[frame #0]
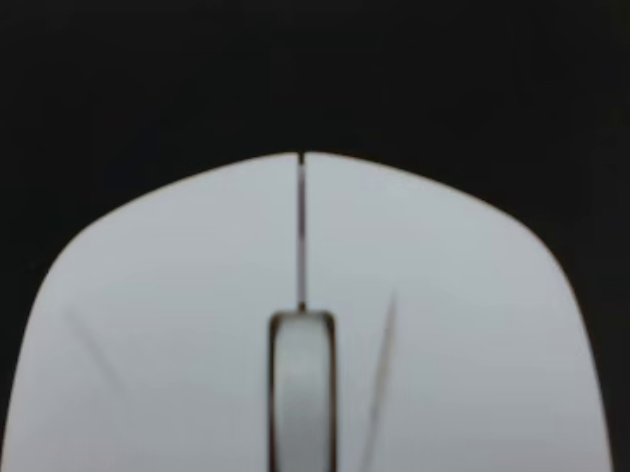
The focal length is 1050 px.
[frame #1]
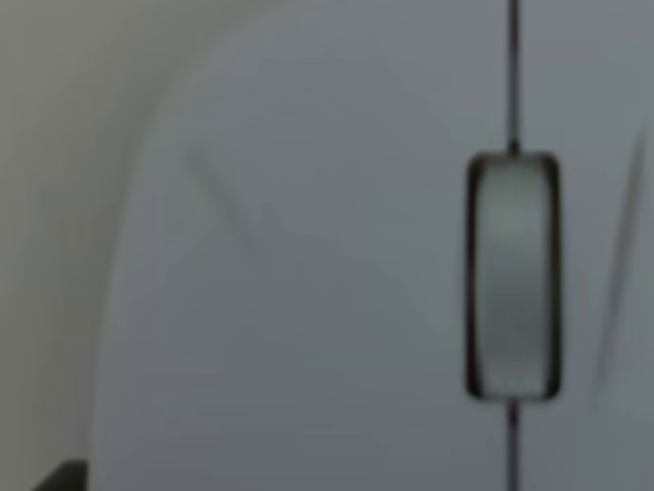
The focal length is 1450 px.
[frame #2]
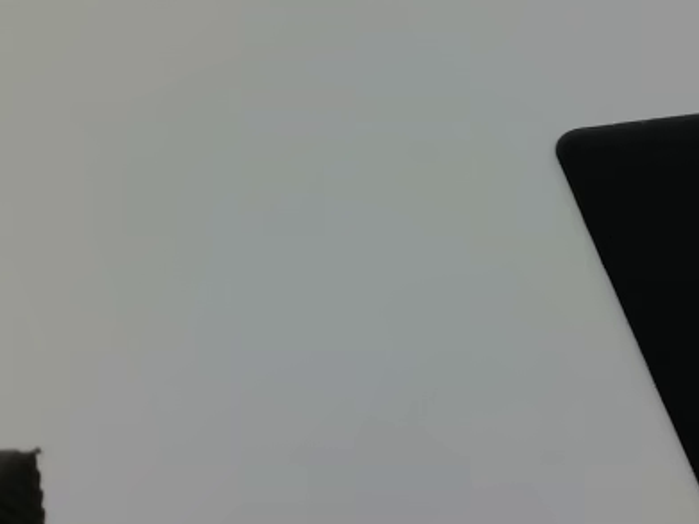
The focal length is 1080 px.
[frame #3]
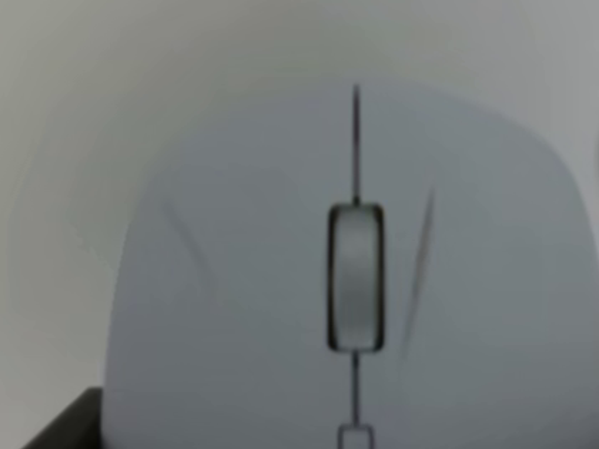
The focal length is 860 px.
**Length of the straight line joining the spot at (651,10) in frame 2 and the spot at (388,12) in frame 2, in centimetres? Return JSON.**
{"value_cm": 16.2}

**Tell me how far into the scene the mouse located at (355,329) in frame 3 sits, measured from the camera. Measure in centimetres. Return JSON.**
{"value_cm": 9.1}

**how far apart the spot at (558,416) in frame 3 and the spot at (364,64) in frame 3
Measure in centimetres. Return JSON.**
{"value_cm": 8.8}

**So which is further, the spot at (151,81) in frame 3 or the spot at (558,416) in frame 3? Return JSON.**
{"value": "spot at (151,81) in frame 3"}

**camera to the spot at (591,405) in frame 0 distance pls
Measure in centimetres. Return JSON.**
{"value_cm": 9.5}

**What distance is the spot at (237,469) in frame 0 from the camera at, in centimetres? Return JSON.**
{"value_cm": 8.9}

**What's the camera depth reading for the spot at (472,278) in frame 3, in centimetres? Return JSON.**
{"value_cm": 9.1}

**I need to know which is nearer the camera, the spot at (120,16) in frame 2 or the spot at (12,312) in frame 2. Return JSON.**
{"value": "spot at (12,312) in frame 2"}

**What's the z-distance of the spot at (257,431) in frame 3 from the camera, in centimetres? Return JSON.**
{"value_cm": 9.0}

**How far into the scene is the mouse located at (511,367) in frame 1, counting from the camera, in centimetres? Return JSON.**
{"value_cm": 9.0}

